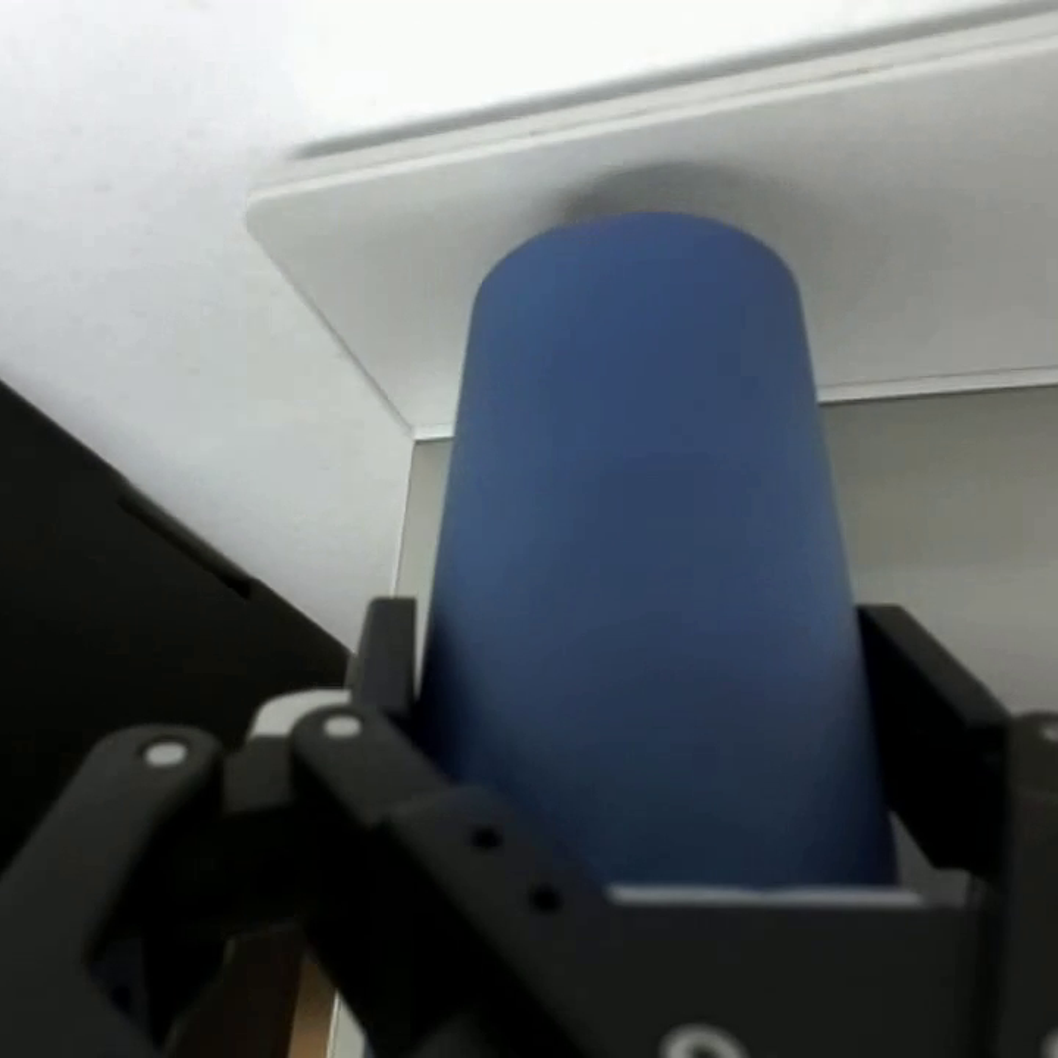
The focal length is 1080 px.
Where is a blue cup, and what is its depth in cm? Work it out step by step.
Location: (648, 501)
Edges: (430, 605), (841, 536)
Size in pixels = √((841 − 430)² + (605 − 536)²) = 417 px
Physical size ≈ 6.1 cm
Distance from the camera = focal length × physical size / size in pixels = 1080 × 6.1 / 417 = 15.8 cm
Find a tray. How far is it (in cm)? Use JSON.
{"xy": [994, 237], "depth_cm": 20.6}
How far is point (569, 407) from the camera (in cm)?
16.0
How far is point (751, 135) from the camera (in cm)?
19.3
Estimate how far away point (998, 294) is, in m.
0.220
